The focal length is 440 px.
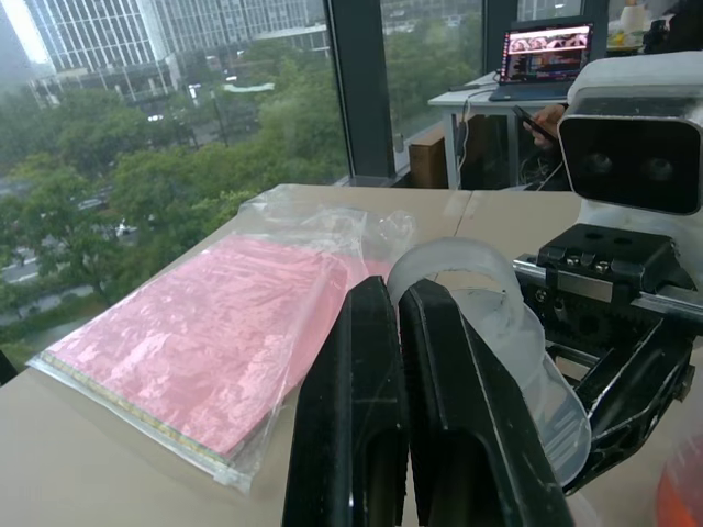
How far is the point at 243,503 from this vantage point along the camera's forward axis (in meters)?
0.29

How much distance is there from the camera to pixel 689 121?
0.374 ft

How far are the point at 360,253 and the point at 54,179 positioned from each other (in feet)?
3.16

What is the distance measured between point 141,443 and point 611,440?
0.35 m

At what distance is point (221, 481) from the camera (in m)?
0.30

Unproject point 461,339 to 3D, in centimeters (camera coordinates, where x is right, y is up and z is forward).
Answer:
(1.8, -1.2, 7.1)

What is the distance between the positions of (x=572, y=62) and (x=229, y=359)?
1041 millimetres

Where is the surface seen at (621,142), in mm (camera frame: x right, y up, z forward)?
(83, 38, 131)

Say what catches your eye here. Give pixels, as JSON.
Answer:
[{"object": "plunger", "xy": [483, 331]}]

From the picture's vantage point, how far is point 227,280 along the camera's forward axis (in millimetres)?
507

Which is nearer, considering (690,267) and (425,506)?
(425,506)

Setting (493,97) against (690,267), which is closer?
(690,267)

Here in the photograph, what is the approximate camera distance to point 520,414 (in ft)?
0.20

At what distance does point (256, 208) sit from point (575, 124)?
498 millimetres

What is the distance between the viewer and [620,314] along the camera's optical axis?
0.14m

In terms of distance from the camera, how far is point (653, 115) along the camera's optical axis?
120 mm

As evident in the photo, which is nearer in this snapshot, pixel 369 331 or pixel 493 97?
pixel 369 331

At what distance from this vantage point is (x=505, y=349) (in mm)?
112
